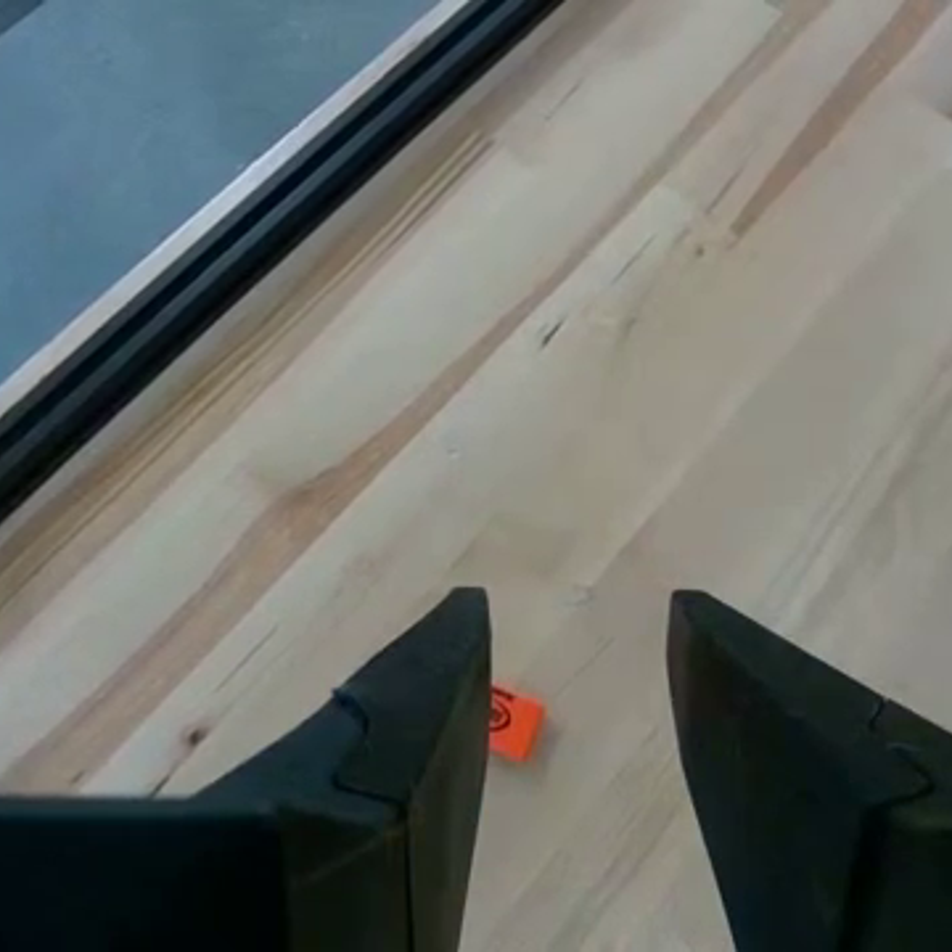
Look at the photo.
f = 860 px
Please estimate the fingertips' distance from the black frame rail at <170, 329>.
289 millimeters

